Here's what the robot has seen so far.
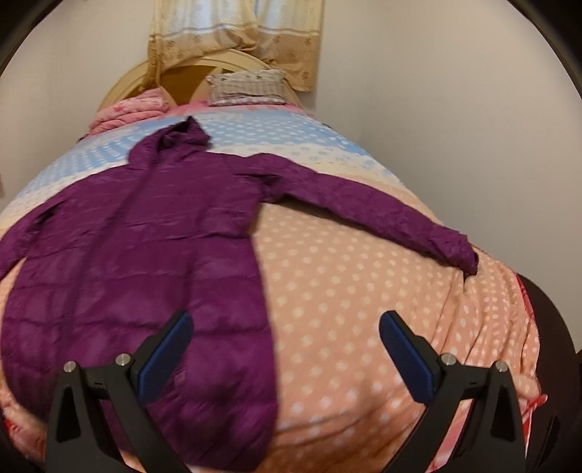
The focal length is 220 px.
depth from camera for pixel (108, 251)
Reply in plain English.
The range from the camera to pixel (108, 251) is 204 mm.
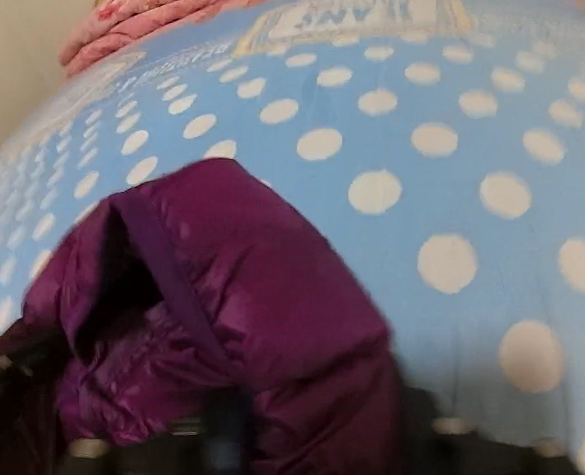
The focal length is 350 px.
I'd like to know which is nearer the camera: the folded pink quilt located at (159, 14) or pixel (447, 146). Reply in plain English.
From the camera's viewpoint, the closer of the folded pink quilt located at (159, 14) and pixel (447, 146) is pixel (447, 146).
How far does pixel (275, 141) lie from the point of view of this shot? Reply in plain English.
Seen from the camera, pixel (275, 141) lies at a depth of 215 mm.
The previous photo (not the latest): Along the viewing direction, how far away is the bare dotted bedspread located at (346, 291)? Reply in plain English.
Looking through the camera, the bare dotted bedspread located at (346, 291) is about 211 mm away.
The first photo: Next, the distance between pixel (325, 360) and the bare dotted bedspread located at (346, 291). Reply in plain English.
The Euclidean distance from pixel (325, 360) to the bare dotted bedspread located at (346, 291) measures 75 mm.
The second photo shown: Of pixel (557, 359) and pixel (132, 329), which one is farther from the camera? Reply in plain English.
Between pixel (557, 359) and pixel (132, 329), the one that lies farther from the camera is pixel (132, 329).
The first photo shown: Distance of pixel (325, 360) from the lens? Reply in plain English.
The depth of pixel (325, 360) is 159 mm.
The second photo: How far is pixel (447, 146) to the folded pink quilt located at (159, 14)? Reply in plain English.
The segment joining pixel (447, 146) and the folded pink quilt located at (159, 14) has a length of 916 mm.
